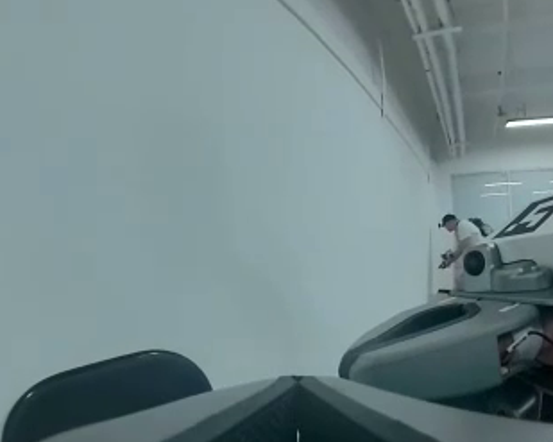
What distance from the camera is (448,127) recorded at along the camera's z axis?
3.24 m

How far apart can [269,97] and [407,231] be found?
1.97 metres

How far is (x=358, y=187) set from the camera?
1.38 metres

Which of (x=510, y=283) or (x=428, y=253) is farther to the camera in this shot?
(x=428, y=253)

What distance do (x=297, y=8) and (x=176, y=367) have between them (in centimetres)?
133.6

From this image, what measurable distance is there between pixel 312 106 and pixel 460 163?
4721 mm

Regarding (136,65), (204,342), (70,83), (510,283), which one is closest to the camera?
(510,283)

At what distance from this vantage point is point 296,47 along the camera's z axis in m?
0.97

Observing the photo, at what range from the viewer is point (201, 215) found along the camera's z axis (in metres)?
0.63

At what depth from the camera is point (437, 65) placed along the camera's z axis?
197.8cm

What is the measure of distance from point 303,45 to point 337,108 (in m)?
0.34

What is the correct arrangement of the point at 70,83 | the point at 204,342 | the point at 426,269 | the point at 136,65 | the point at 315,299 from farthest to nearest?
the point at 426,269, the point at 315,299, the point at 204,342, the point at 136,65, the point at 70,83

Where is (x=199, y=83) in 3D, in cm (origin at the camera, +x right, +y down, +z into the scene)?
(-19.0, -34.1, 62.5)

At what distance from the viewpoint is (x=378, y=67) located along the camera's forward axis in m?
1.85

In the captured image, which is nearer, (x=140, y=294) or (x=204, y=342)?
(x=140, y=294)

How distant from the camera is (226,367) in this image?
25.45 inches

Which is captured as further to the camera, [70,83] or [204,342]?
[204,342]

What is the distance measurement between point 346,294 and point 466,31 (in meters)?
3.49

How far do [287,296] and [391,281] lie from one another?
127.6 cm

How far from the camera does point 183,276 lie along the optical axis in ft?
1.91

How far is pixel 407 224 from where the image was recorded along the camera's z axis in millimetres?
2307

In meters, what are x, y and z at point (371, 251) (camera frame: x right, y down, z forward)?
(0.555, 0.174, 1.511)

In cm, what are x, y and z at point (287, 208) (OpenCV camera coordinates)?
(3.5, -4.2, 88.8)
